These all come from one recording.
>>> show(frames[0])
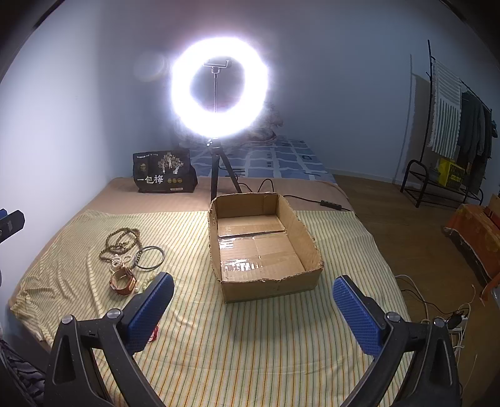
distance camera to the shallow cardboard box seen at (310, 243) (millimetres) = 341
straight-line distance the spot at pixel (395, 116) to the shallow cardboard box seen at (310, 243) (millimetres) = 2048
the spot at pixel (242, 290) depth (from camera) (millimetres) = 268
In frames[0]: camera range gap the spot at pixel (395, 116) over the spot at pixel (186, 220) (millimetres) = 879
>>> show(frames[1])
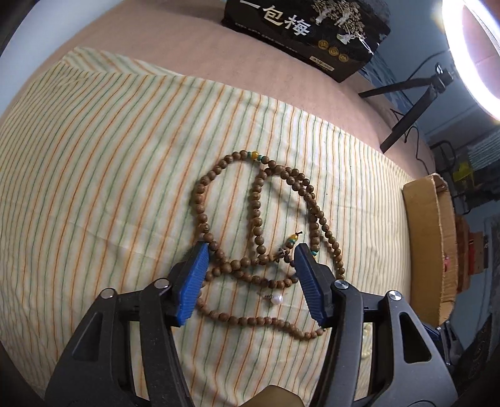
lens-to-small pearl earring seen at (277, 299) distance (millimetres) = 123
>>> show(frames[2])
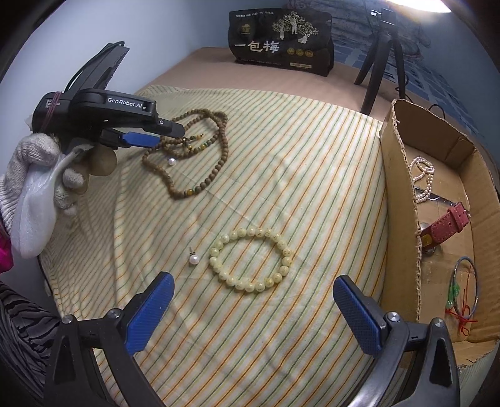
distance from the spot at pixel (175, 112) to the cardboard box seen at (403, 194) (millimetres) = 335
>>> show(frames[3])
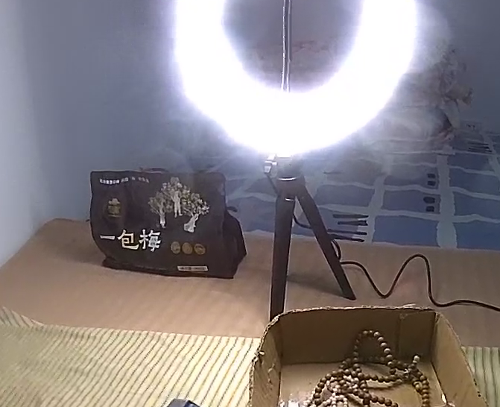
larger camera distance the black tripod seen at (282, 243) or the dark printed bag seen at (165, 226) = dark printed bag
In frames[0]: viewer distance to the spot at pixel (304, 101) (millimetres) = 1473
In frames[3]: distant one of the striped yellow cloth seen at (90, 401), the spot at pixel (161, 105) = spot at pixel (161, 105)
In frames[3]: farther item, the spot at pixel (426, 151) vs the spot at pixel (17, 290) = spot at pixel (426, 151)
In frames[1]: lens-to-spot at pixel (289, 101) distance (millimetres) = 196
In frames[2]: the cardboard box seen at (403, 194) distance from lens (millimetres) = 113
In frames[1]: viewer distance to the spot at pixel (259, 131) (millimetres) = 162
